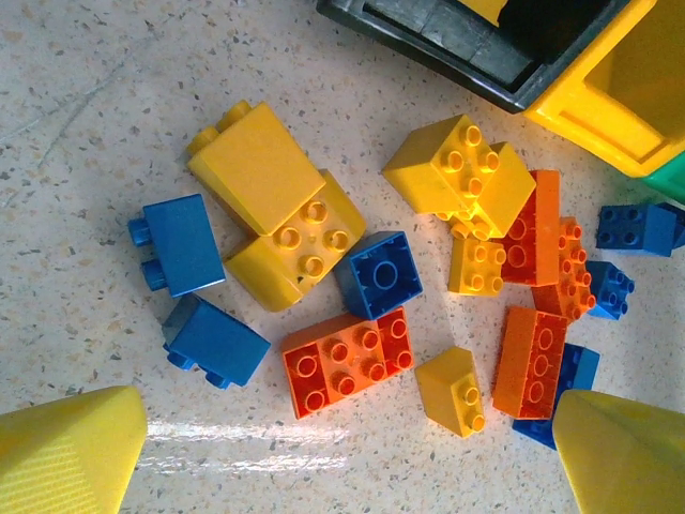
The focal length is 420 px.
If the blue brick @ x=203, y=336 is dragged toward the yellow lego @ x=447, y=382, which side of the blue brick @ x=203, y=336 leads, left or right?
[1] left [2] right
[2]
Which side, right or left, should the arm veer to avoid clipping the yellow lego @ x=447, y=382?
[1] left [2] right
[1]
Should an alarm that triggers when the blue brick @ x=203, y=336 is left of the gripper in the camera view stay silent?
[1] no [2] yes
[1]
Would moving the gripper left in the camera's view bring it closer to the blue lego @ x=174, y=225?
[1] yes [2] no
[1]
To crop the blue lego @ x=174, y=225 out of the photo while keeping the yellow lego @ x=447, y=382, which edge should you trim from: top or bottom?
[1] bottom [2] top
[2]
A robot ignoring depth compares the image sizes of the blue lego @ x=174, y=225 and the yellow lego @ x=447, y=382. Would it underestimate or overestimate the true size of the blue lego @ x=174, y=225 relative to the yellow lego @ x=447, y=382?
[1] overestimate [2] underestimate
[1]
